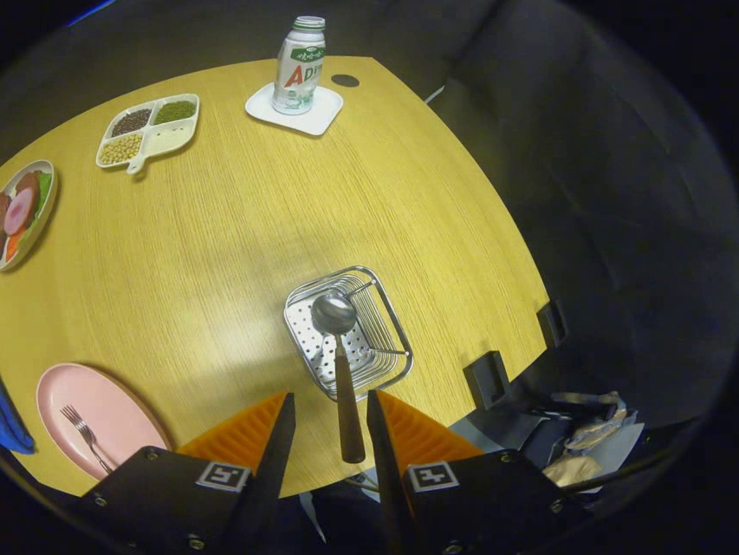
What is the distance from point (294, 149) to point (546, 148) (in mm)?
559

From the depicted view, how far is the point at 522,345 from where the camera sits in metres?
0.385

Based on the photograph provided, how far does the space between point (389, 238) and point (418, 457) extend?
305 mm

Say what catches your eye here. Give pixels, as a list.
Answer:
- spoon [340, 356]
- pink plate [111, 397]
- wire cutlery holder [383, 310]
- fork [86, 434]

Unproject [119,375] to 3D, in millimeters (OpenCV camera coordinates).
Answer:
(-261, 123, 187)

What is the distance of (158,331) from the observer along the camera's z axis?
0.729ft

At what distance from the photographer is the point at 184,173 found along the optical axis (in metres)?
0.282

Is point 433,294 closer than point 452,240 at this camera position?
Yes

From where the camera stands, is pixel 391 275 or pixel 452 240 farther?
pixel 452 240

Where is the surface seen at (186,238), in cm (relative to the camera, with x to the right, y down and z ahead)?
(-20.4, -5.2, 26.3)

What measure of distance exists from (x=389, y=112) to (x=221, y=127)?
318 millimetres

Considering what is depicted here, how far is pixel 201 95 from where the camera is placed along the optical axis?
0.329 meters

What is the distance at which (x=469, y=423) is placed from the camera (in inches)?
45.83

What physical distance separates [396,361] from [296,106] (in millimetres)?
440

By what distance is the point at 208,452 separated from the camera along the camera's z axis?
0.233 feet

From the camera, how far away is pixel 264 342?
0.862 ft

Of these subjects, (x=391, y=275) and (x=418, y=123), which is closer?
(x=391, y=275)

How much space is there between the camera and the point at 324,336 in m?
0.277
